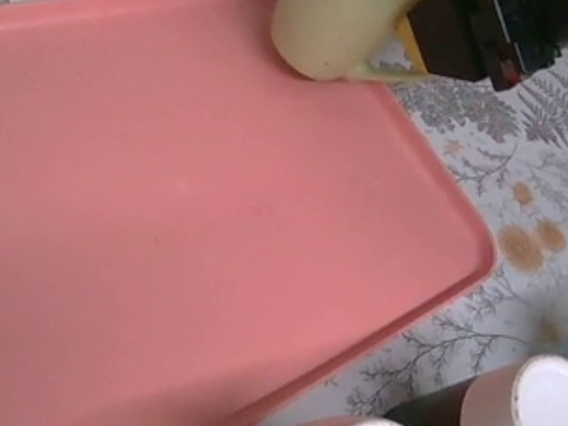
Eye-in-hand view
Prompt: Does pixel (535, 136) lie farther from the camera than the pink tray @ (71, 214)? True or false?
Response: true

Prompt: in the picture how much farther away pixel (405, 4) is than pixel (0, 419)
(in cm) Digits only.
Response: 14.4

Prompt: Please tell me whether pixel (328, 54) or pixel (187, 233) is farther from the camera.
Response: pixel (328, 54)

